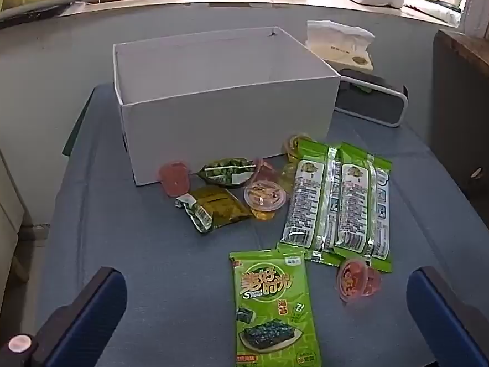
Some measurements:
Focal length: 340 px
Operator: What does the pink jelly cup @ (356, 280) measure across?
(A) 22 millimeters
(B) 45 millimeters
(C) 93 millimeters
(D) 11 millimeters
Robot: B
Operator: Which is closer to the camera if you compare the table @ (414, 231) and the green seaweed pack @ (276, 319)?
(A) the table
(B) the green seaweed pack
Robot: B
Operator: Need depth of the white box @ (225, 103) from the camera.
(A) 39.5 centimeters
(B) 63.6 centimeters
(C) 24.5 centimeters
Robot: A
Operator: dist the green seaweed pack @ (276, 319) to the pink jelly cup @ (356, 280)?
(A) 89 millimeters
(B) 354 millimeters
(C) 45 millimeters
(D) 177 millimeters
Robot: A
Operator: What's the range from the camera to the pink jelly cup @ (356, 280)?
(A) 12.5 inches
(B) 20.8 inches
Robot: A
